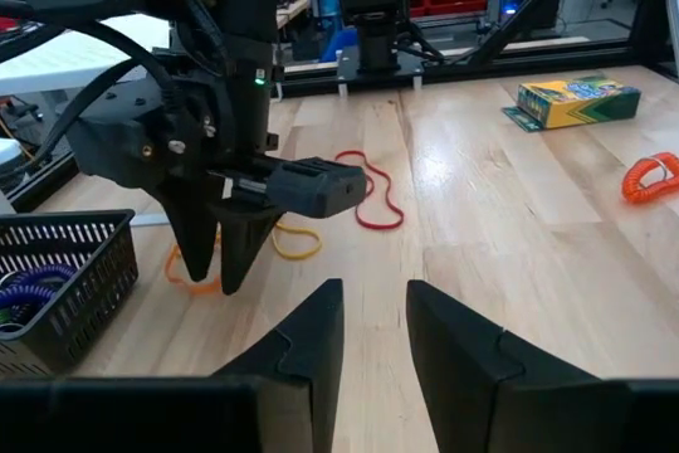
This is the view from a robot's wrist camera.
If the gripper needs to reach the purple coil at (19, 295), does it go right or left from the camera's viewpoint?

Left.

Within the frame, could more equal-width items be lined up side by side to the right of the purple coil than to its left?

Yes.

